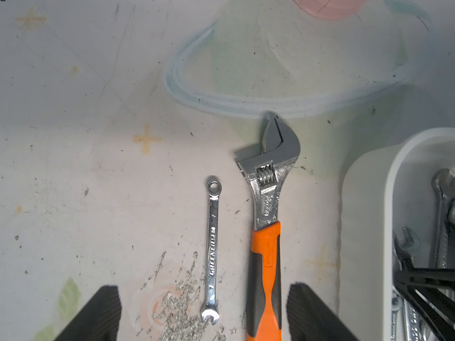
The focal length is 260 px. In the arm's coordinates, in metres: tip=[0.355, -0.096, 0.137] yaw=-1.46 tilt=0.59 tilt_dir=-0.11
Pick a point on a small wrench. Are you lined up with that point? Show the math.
Small wrench: at (209, 311)
Where the gripper would land: (182, 218)
Gap right in the picture ≈ 0.022 m
Gap up in the picture ≈ -0.072 m
Picture right, in the arm's axes = (cos(yaw), sin(yaw)) = (cos(-1.46), sin(-1.46)) = (0.111, -0.994)
Picture up, in the arm's axes = (-sin(yaw), cos(yaw)) = (0.994, 0.111)
Move = gap right × picture right + gap up × picture up = 0.022 × (0.111, -0.994) + (-0.072) × (0.994, 0.111) = (-0.069, -0.030) m
Target = tip + move = (0.355, -0.096) + (-0.069, -0.030) = (0.286, -0.126) m
Length of the move = √((-0.069)² + (-0.030)²) = 0.075 m
Lined up (within 0.02 m)? 0.075 ≥ 0.02, so no
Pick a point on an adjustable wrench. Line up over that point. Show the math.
Adjustable wrench: at (266, 168)
Where the gripper would land: (182, 218)
Gap right in the picture ≈ 0.070 m
Gap up in the picture ≈ 0.039 m
Picture right, in the arm's axes = (cos(yaw), sin(yaw)) = (cos(-1.46), sin(-1.46)) = (0.111, -0.994)
Picture up, in the arm's axes = (-sin(yaw), cos(yaw)) = (0.994, 0.111)
Move = gap right × picture right + gap up × picture up = 0.070 × (0.111, -0.994) + 0.039 × (0.994, 0.111) = (0.047, -0.065) m
Target = tip + move = (0.355, -0.096) + (0.047, -0.065) = (0.402, -0.161) m
Length of the move = √(0.047² + (-0.065)²) = 0.080 m
Lined up before moving (within 0.02 m)? 0.080 ≥ 0.02, so no
